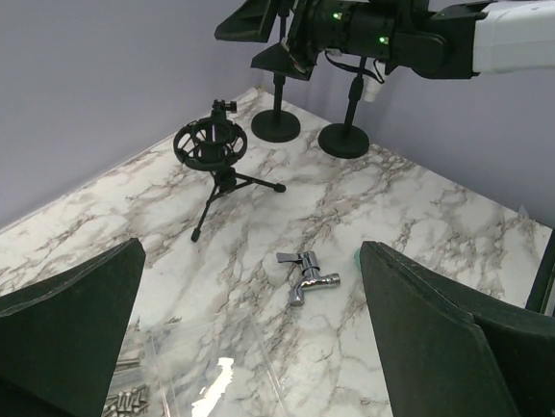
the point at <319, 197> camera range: 70.4 cm.
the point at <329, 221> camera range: 66.3 cm.
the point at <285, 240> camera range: 62.8 cm.
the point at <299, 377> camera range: 47.8 cm.
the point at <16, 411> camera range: 7.5 cm.
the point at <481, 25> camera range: 33.6 cm.
